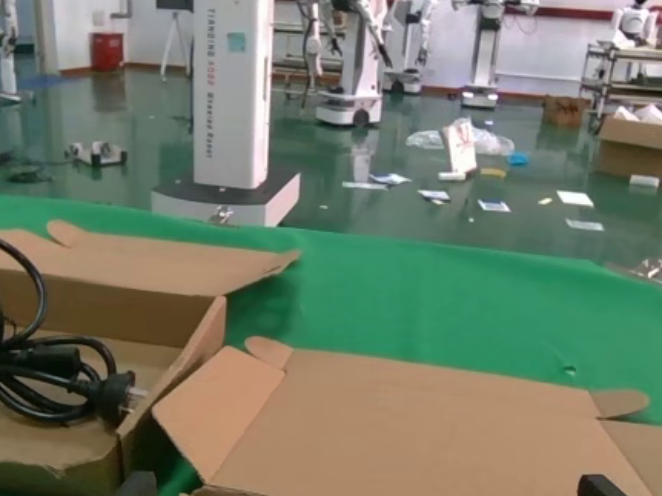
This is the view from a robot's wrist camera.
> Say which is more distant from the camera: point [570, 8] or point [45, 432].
Point [570, 8] is more distant.
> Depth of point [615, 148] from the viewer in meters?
Looks like 4.38 m.
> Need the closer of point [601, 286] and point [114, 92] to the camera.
Point [601, 286] is closest.
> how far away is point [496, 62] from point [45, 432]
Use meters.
About 6.61 m apart.
